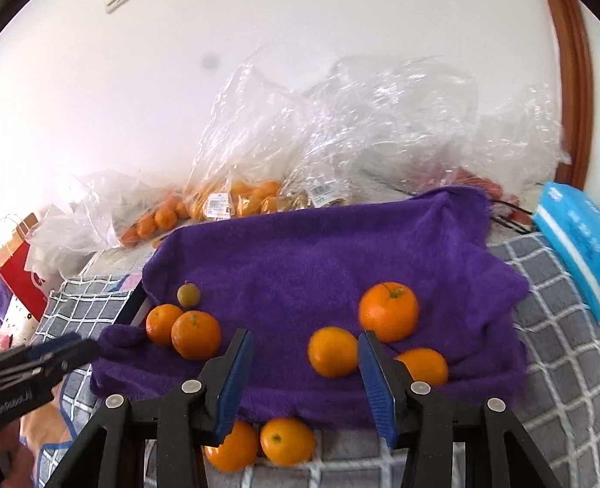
Give the depth of the surface at (132, 69) relative to the camera. Roughly is fine.
Answer:
about 36 cm
Is the surface at (470, 451) nearer to the point the photo was taken from than the surface at (440, 202)? Write 1 for yes and 0 for no.
Answer:
1
The surface at (428, 108) or the surface at (168, 148): which one is farther away from the camera?
Answer:
the surface at (168, 148)
Pick the nearer of the surface at (213, 408) and the surface at (285, 197).
Answer:
the surface at (213, 408)
How far do you reckon the surface at (285, 197) is from the surface at (470, 451)? Roughly is fine.
Answer:
about 31 cm
